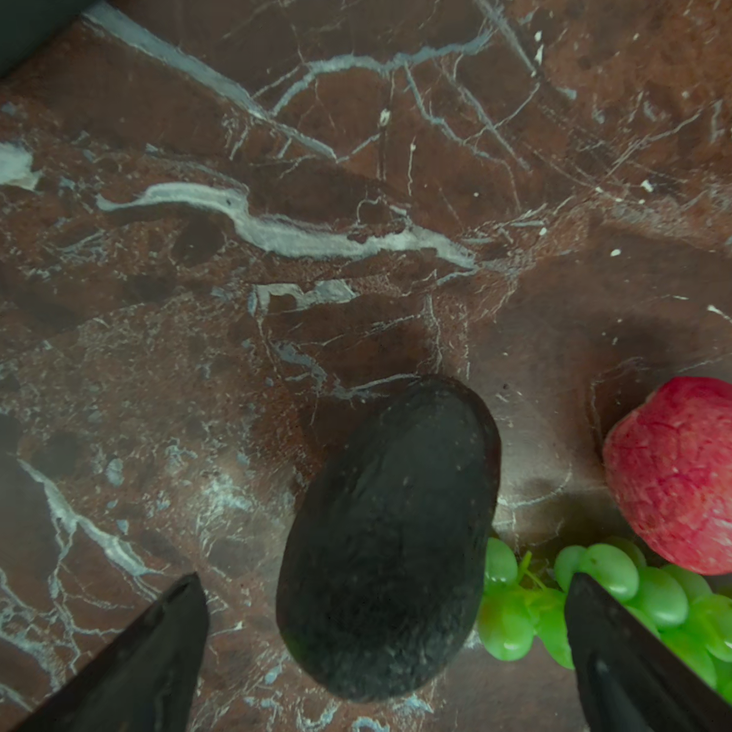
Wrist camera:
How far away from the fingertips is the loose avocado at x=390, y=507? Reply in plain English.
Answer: Roughly 20 millimetres.
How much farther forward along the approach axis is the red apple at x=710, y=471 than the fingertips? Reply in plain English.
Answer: Looks like 31 millimetres.
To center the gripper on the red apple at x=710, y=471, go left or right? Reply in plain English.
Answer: Pretty sure it's right.
